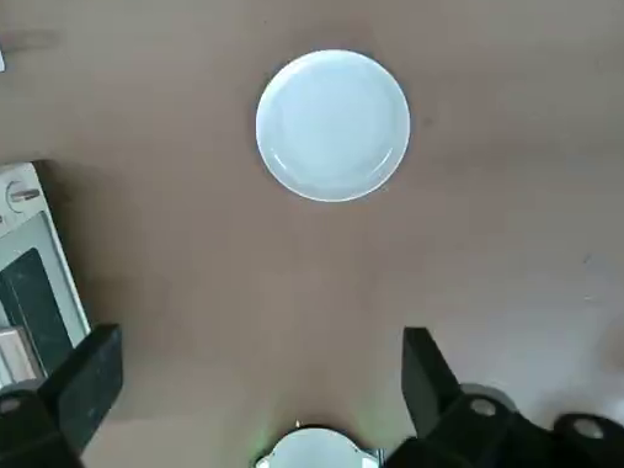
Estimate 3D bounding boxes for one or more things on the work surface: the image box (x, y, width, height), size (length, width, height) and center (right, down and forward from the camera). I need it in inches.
1. white plate: [256, 50, 154, 152]; [7.1, 7.1, 0.7]; [1.0, -5.1, 22.8] in

